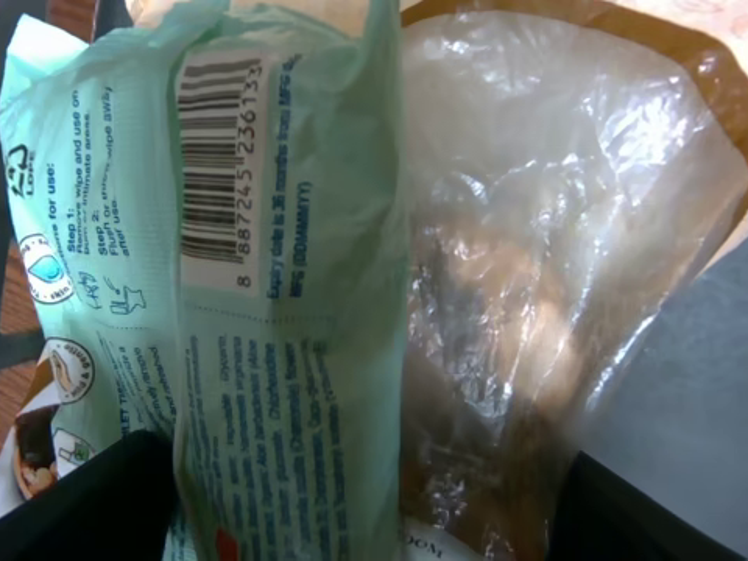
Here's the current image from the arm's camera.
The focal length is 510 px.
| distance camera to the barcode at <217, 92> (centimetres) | 6.8 |
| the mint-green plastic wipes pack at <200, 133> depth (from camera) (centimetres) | 6.9 |
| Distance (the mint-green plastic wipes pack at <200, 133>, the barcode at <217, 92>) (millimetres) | 6 |
